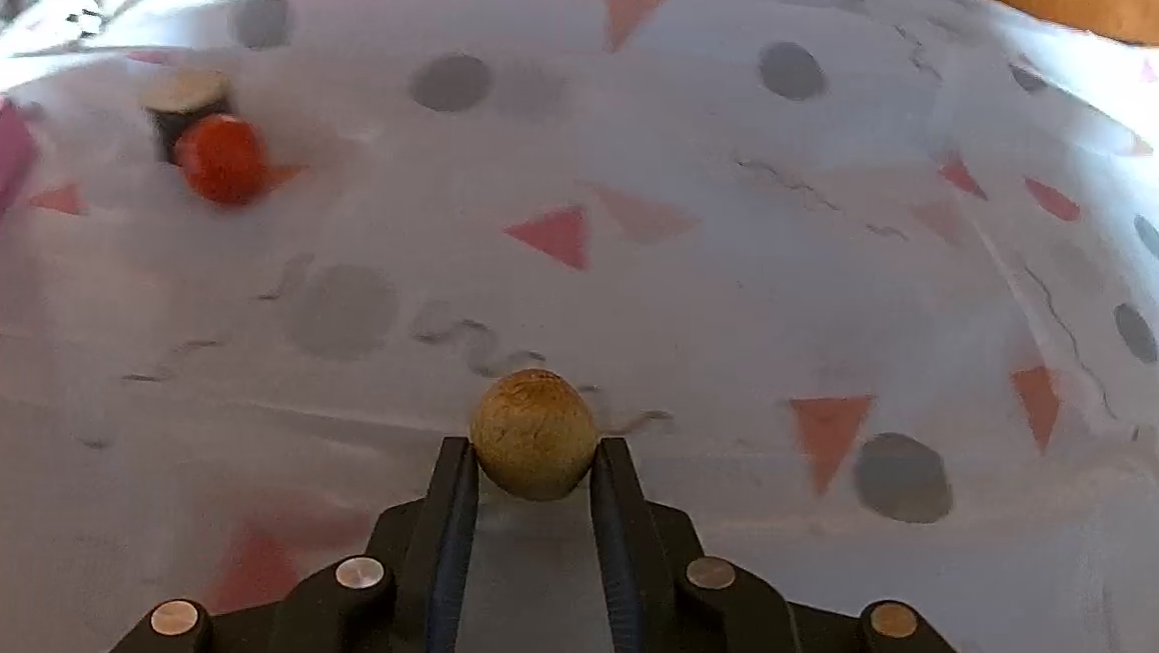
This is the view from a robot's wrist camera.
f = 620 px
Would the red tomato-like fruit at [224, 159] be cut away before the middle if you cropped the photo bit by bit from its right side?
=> No
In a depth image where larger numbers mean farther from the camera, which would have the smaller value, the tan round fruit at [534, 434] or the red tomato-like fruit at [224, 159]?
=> The tan round fruit
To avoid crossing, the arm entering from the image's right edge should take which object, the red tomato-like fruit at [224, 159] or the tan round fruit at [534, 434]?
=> The tan round fruit
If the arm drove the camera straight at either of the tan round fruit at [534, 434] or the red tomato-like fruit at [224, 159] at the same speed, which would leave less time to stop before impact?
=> The tan round fruit
